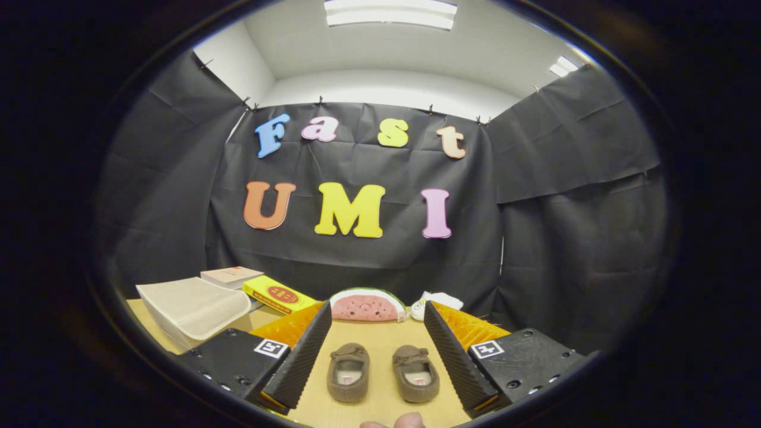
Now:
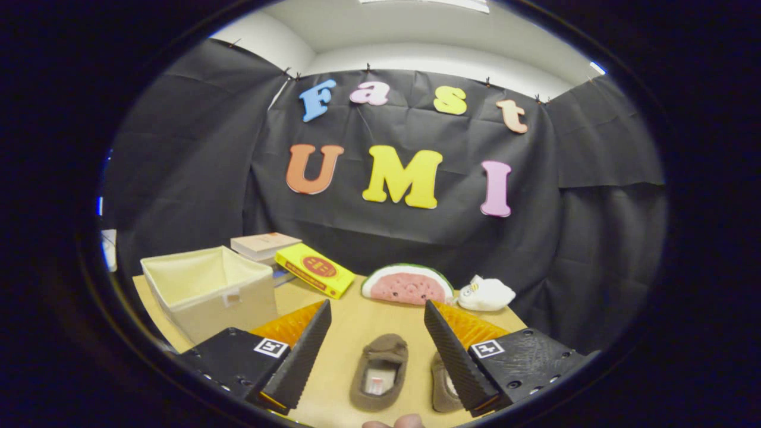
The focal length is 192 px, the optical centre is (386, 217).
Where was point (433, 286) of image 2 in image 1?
[385, 304]
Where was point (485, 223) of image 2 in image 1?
[428, 246]
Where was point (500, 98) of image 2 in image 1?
[441, 126]
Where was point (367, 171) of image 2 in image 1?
[318, 207]
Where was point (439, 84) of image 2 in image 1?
[384, 117]
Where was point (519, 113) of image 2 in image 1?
[458, 138]
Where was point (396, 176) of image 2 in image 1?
[344, 211]
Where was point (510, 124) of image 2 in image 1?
[448, 151]
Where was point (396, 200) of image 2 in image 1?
[345, 232]
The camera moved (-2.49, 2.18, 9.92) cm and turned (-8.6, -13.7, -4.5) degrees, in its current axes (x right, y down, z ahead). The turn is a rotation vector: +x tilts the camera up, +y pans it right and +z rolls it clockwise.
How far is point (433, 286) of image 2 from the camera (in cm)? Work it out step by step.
In image 1: (385, 304)
Lens distortion: too large to triangulate
Depth by eye ≈ 55.1 cm
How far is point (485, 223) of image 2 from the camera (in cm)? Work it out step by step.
In image 1: (428, 246)
Lens distortion: too large to triangulate
Depth by eye ≈ 82.0 cm
